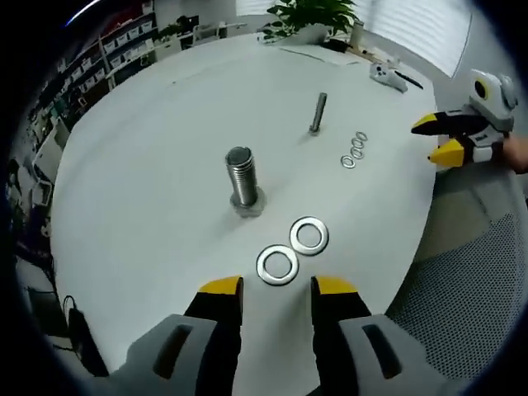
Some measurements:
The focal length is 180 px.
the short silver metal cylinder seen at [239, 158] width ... 1.8cm.
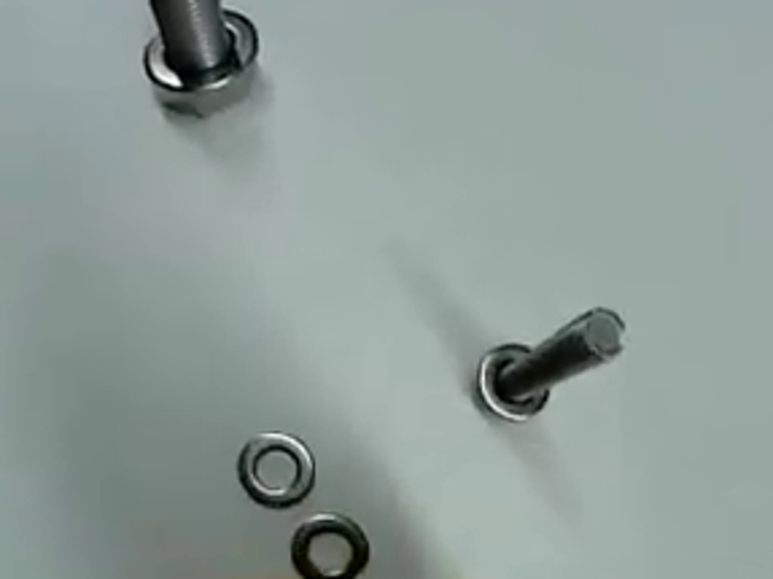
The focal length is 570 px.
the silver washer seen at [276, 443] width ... 1.9cm.
